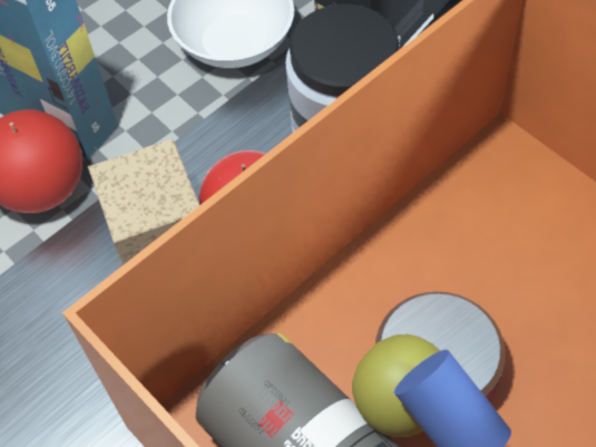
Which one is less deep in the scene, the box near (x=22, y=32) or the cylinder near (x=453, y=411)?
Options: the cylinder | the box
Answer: the cylinder
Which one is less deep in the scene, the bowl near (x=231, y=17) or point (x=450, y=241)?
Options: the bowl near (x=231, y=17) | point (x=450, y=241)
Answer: point (x=450, y=241)
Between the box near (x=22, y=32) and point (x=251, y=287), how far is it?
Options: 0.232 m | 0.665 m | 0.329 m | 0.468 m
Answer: 0.232 m
